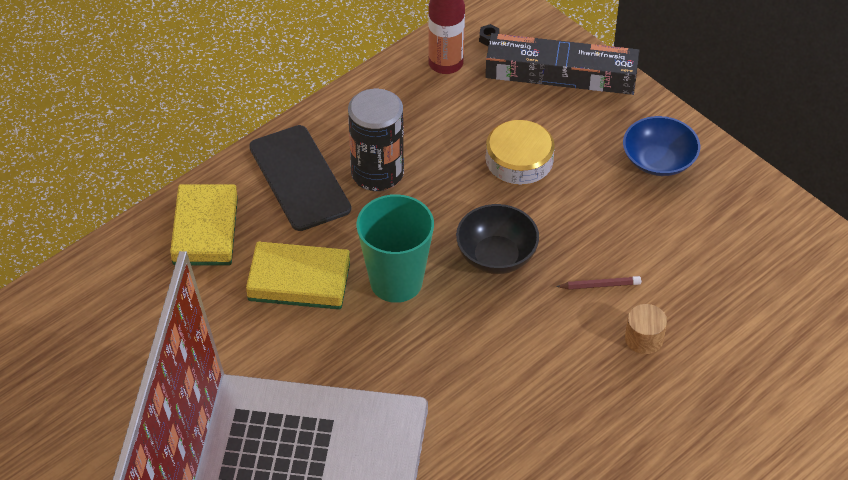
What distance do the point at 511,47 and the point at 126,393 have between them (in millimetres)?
687

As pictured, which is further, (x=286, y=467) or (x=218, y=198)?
(x=218, y=198)

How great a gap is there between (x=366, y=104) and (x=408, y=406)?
0.380 meters

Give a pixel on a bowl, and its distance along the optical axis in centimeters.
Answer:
(497, 238), 214.4 centimeters

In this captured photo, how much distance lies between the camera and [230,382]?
6.561ft

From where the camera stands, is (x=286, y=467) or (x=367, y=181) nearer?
(x=286, y=467)

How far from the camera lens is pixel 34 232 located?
10.856 feet

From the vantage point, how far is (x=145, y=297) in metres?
2.092

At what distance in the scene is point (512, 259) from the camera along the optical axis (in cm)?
212.3

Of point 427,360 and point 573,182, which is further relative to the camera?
point 573,182

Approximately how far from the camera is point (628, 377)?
2.019m

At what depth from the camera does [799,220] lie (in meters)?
2.167

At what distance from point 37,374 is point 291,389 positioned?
0.293m

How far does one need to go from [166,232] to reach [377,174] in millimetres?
266

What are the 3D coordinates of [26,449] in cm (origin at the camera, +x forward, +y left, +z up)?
(195.7, 43.9, -23.1)

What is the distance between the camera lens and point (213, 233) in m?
2.121

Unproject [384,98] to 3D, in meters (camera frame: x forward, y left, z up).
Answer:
(2.129, 0.047, 0.170)

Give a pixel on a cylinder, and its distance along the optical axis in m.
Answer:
(645, 329), 2.015 m

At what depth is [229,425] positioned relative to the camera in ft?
6.440
